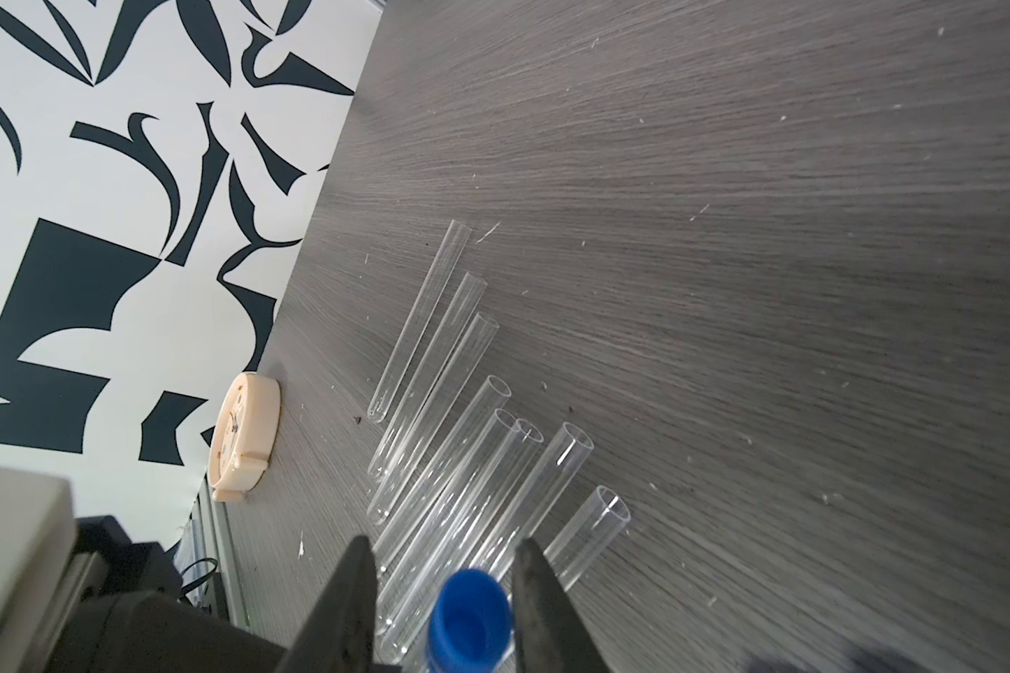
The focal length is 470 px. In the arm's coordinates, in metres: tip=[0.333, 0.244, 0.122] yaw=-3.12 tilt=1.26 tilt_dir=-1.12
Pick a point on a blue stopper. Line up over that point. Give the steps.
Blue stopper: at (470, 616)
Going straight down, the gripper lands at: (461, 558)
Gap right in the picture ≈ 0.014 m
Gap up in the picture ≈ -0.009 m
Picture right, in the arm's axes = (cos(yaw), sin(yaw)) = (cos(-3.12), sin(-3.12)) = (-1.000, -0.022)
Picture up, in the arm's axes = (-sin(yaw), cos(yaw)) = (0.022, -1.000)
Move = gap right * picture right + gap up * picture up = 0.014 * (-1.000, -0.022) + (-0.009) * (0.022, -1.000) = (-0.014, 0.009) m
Target = tip + move = (0.333, 0.244) + (-0.014, 0.009) = (0.319, 0.253) m
Distance to move = sqrt((-0.014)^2 + 0.009^2) = 0.017 m
Lined up before the move (within 0.02 m)? 0.017 < 0.02, so yes
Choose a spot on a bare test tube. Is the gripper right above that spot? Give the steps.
Bare test tube: at (456, 238)
Going straight down, the gripper lands at: (461, 558)
Gap right in the picture ≈ -0.134 m
Gap up in the picture ≈ 0.215 m
Picture right, in the arm's axes = (cos(yaw), sin(yaw)) = (cos(-3.12), sin(-3.12)) = (-1.000, -0.022)
Picture up, in the arm's axes = (-sin(yaw), cos(yaw)) = (0.022, -1.000)
Move = gap right * picture right + gap up * picture up = -0.134 * (-1.000, -0.022) + 0.215 * (0.022, -1.000) = (0.139, -0.212) m
Target = tip + move = (0.333, 0.244) + (0.139, -0.212) = (0.472, 0.032) m
Distance to move = sqrt(0.139^2 + (-0.212)^2) = 0.254 m
Lined up (within 0.02 m)? 0.254 >= 0.02, so no
